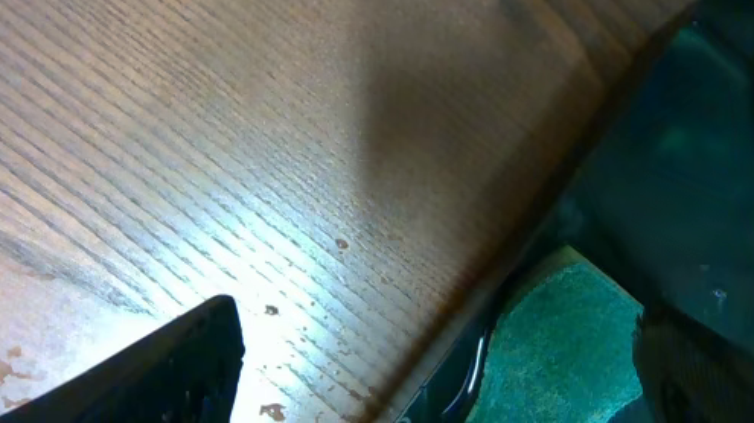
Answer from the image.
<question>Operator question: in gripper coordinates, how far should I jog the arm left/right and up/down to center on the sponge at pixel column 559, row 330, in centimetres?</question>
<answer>right by 4.5 cm, down by 6.8 cm</answer>
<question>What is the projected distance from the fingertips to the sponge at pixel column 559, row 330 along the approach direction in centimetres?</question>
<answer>6.4 cm</answer>
